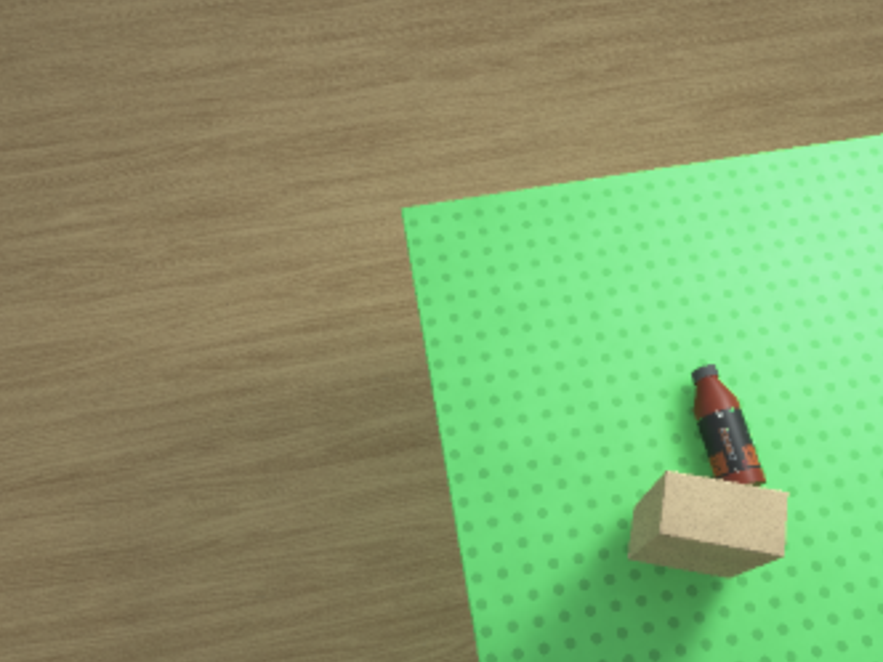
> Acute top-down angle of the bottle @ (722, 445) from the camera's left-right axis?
79 degrees
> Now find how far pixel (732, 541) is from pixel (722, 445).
17.4 centimetres
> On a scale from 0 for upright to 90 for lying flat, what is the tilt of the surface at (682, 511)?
90 degrees
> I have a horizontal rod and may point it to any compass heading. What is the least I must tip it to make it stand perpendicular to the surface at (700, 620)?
90 degrees
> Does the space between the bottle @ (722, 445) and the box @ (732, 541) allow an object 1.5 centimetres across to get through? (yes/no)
Yes
